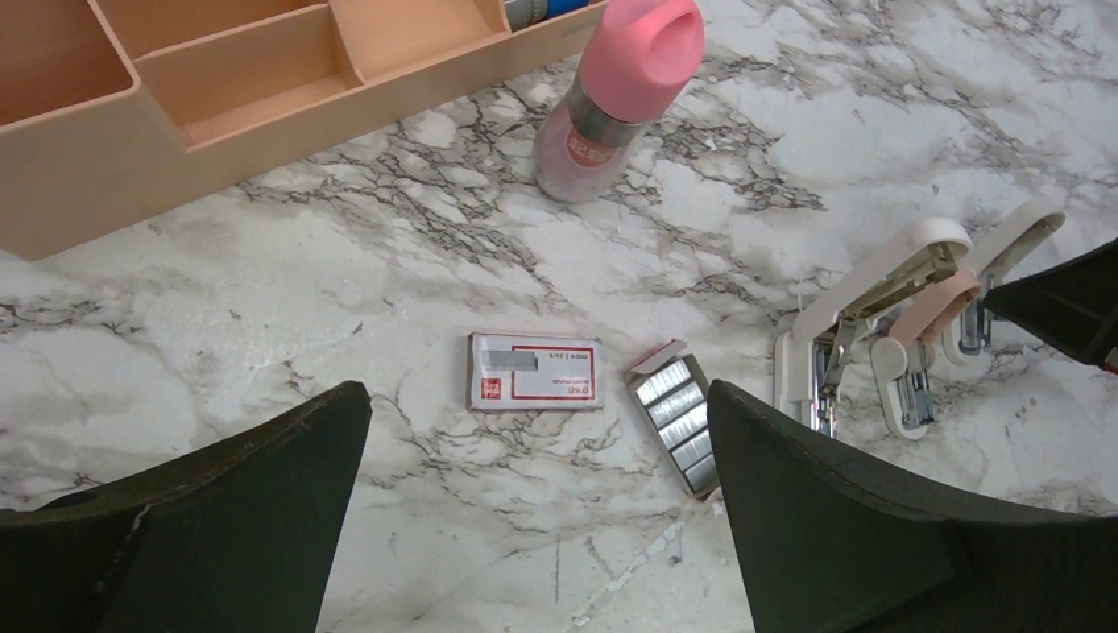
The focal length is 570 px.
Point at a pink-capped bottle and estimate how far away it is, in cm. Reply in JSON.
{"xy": [642, 58], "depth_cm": 20.5}
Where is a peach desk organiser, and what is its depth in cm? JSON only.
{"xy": [121, 104], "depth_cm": 19.3}
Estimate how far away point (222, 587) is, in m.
0.083
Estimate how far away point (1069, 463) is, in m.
0.403
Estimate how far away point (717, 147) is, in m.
0.365
